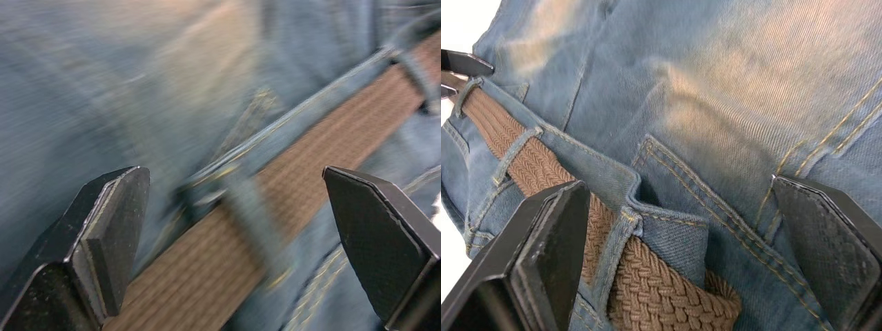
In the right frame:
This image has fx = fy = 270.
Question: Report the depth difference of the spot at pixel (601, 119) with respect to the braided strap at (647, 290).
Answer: 3.2in more distance.

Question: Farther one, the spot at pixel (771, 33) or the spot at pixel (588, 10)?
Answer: the spot at pixel (588, 10)

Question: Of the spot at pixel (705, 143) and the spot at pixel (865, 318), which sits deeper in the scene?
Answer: My answer is the spot at pixel (705, 143).

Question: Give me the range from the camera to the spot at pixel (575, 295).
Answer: The camera is 3.0in from the spot at pixel (575, 295).

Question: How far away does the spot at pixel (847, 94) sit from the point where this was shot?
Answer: Depth: 3.9in.

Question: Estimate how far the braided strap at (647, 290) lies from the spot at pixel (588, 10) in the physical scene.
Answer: Roughly 8.7in.

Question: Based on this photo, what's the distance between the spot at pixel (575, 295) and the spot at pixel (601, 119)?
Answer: Roughly 4.4in in a straight line.

